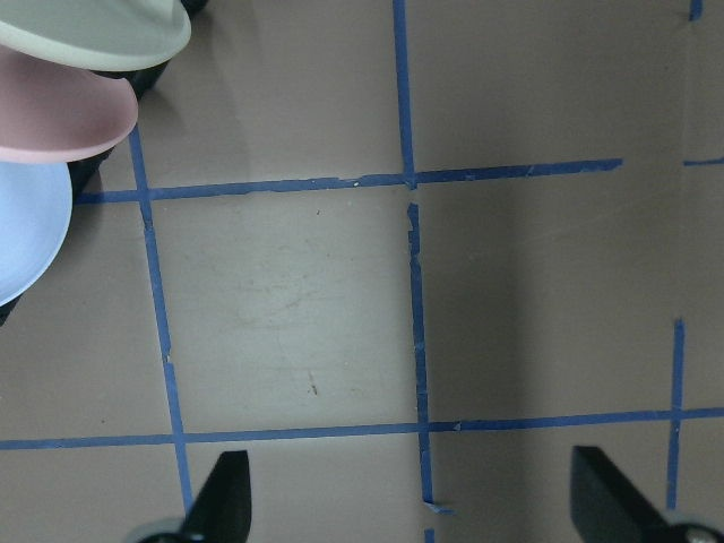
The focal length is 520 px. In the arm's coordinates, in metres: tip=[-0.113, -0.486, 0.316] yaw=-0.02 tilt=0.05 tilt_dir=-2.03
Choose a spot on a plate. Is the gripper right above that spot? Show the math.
Plate: at (36, 192)
Where the gripper would land: (387, 281)
Offset right in the picture ~ -0.301 m
Offset up in the picture ~ 0.088 m
Picture right, in the arm's axes = (cos(yaw), sin(yaw)) = (cos(-0.02), sin(-0.02)) = (1.000, -0.020)
Picture up, in the arm's axes = (-sin(yaw), cos(yaw)) = (0.020, 1.000)
Move = offset right * picture right + offset up * picture up = -0.301 * (1.000, -0.020) + 0.088 * (0.020, 1.000) = (-0.299, 0.094) m
New position = tip + move = (-0.113, -0.486) + (-0.299, 0.094) = (-0.412, -0.392) m
Distance to move = sqrt((-0.299)**2 + 0.094**2) = 0.313 m
Lined up (within 0.02 m)? 0.313 >= 0.02, so no
